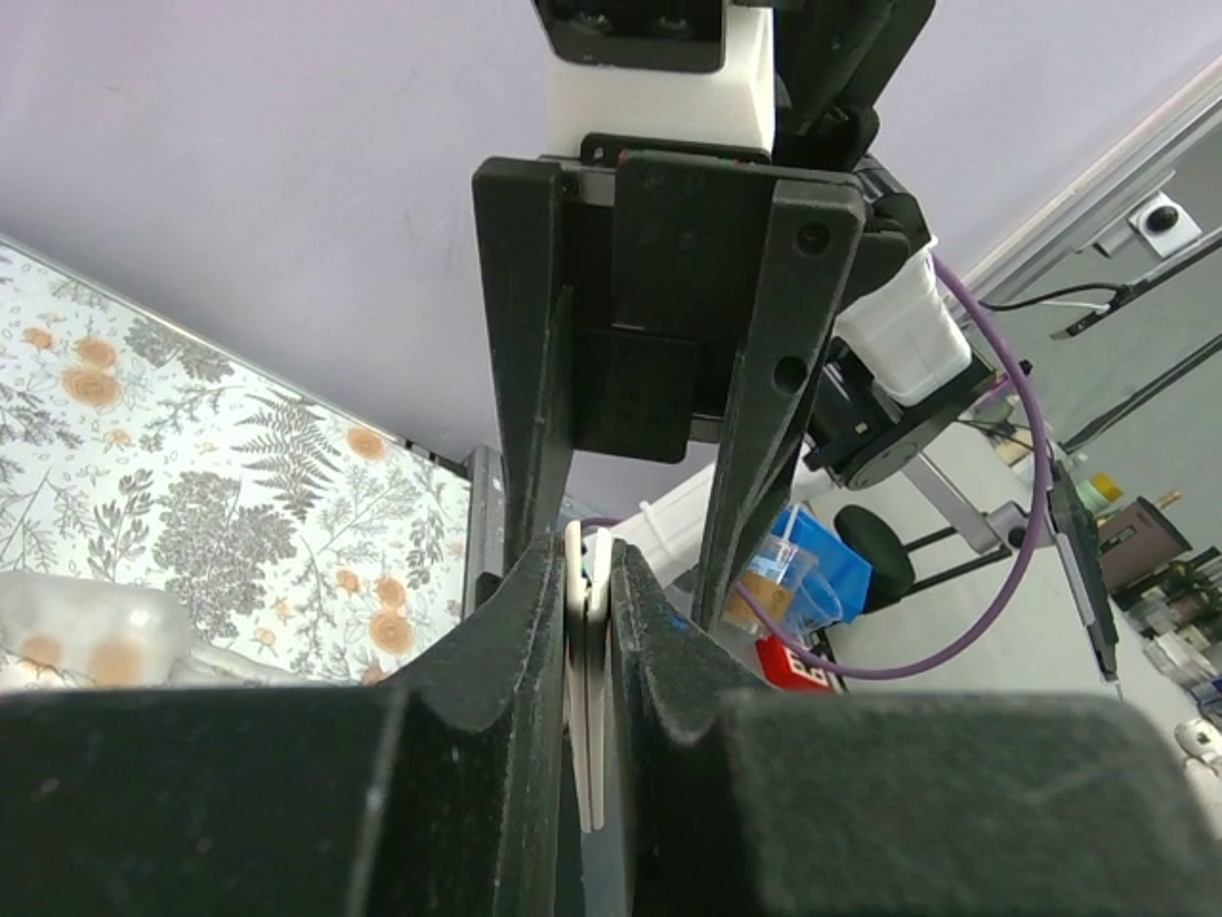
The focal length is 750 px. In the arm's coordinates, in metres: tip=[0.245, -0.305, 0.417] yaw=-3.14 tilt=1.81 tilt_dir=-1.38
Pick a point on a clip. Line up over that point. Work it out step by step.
Clip: pixel (590, 669)
Where the gripper would land: below the picture
Offset right in the picture ≈ 0.005 m
Offset up in the picture ≈ -0.023 m (measured in the arm's xy plane; from this camera angle, the point appears above the landing spot)
Picture right, in the arm's axes = (cos(yaw), sin(yaw)) = (cos(-3.14), sin(-3.14)) = (-1.000, -0.002)
Picture up, in the arm's axes = (-sin(yaw), cos(yaw)) = (0.002, -1.000)
Move = offset right * picture right + offset up * picture up = 0.005 * (-1.000, -0.002) + (-0.023) * (0.002, -1.000) = (-0.005, 0.023) m
Target = tip + move = (0.245, -0.305) + (-0.005, 0.023) = (0.240, -0.282) m
Length of the move = sqrt((-0.005)^2 + 0.023^2) = 0.024 m
Lined up to begin with (within 0.02 m)? 0.024 >= 0.02, so no
